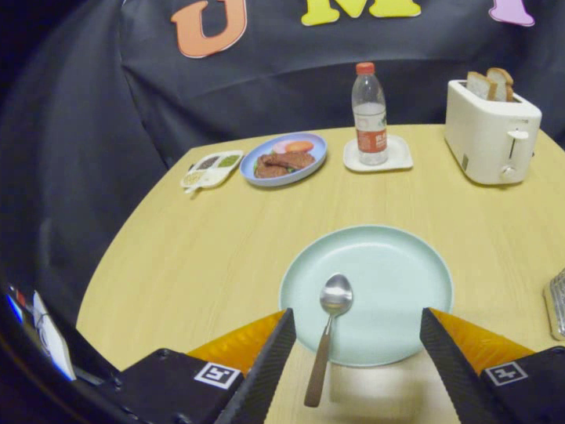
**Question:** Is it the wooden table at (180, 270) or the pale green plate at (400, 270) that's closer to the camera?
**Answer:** pale green plate

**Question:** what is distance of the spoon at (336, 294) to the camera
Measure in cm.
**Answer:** 28.4

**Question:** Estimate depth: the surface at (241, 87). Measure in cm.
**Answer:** 75.3

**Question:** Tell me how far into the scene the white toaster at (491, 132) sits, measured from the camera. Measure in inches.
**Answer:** 10.5

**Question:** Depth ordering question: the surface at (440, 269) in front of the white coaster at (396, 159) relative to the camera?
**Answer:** Yes.

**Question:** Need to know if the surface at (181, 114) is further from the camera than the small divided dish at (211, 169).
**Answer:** Yes.

